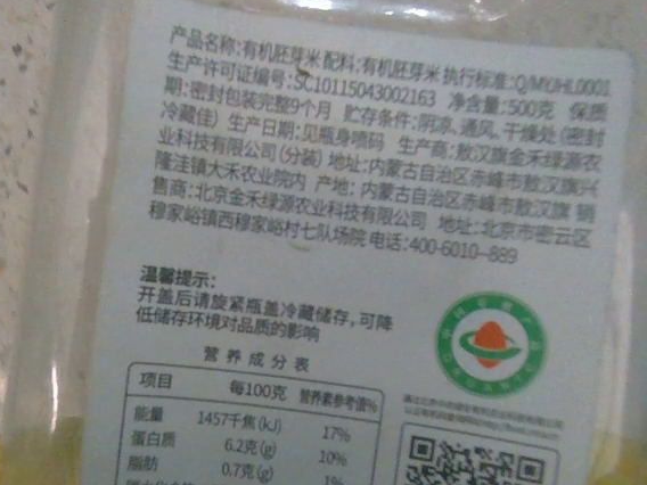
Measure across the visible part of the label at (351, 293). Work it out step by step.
Physical size ≈ 12.4 cm
Edge pixels: (104, 265), (605, 322)
Size in the image = √((605 - 104)² + (322 - 265)²) = 504 px
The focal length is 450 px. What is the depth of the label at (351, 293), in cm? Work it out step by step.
Distance from the camera = focal length · physical size / size in the image = 450 · 12.4 / 504 = 11.1 cm
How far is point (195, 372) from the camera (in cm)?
10.8
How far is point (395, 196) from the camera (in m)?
0.108
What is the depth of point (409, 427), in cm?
10.8
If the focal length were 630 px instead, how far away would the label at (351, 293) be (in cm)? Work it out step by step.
Distance from the camera = focal length · physical size / size in the image = 630 · 12.4 / 504 = 15.5 cm
